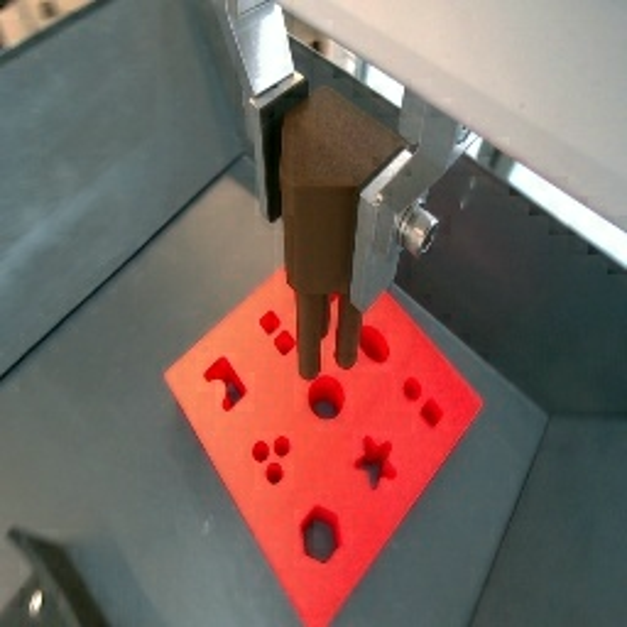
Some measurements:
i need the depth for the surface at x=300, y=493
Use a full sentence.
Measured from the camera, the surface at x=300, y=493 is 344 millimetres away.

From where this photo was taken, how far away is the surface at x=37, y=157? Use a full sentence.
The estimated depth of the surface at x=37, y=157 from the camera is 442 millimetres.

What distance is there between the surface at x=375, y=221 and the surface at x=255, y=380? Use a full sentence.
The distance of the surface at x=375, y=221 from the surface at x=255, y=380 is about 290 millimetres.

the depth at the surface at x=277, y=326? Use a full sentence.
In camera coordinates, the surface at x=277, y=326 has a depth of 423 millimetres.

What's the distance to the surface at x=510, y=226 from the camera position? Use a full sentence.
The depth of the surface at x=510, y=226 is 381 millimetres.

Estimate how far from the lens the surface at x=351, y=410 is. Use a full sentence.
The surface at x=351, y=410 appears at a camera distance of 377 millimetres.

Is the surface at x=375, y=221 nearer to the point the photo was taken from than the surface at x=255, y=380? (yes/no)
Yes

